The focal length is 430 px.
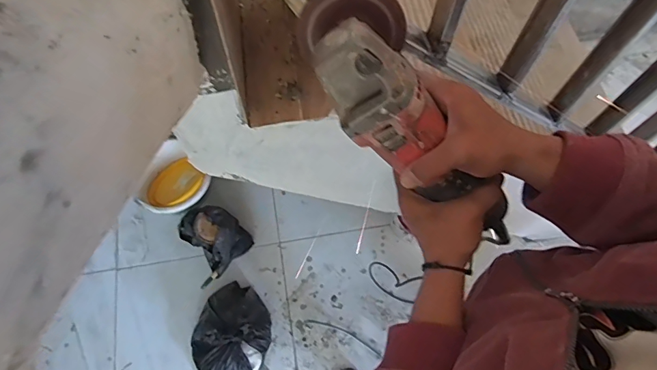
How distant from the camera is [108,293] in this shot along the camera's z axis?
127.8cm

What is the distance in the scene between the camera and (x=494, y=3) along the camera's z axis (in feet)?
2.94

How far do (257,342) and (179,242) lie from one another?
16.05 inches

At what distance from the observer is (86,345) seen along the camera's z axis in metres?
1.22

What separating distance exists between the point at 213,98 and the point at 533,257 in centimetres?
35.6

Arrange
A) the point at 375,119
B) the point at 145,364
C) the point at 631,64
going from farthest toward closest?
1. the point at 631,64
2. the point at 145,364
3. the point at 375,119

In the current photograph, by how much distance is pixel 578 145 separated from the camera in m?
0.34

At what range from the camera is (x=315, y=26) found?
35.5 cm

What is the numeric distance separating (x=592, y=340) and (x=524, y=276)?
0.395ft

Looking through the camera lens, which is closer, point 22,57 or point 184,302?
point 22,57

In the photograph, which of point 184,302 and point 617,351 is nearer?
point 617,351

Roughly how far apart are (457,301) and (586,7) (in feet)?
5.38

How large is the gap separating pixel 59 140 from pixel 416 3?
567mm

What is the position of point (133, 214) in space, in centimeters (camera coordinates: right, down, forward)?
(-63.3, 9.6, 139.1)

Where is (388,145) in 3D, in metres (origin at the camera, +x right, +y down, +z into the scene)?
(0.047, -0.031, 0.342)

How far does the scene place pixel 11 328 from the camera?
9.8cm

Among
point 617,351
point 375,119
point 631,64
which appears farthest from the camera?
point 631,64

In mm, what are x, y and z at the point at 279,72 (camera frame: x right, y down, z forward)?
(-63, -145, 556)

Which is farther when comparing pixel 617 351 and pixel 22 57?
pixel 617 351

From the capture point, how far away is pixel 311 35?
14.18 inches

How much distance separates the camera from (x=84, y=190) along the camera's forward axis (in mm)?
143

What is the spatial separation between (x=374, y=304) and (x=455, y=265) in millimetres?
931

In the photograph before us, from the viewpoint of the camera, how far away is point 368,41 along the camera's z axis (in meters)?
0.32
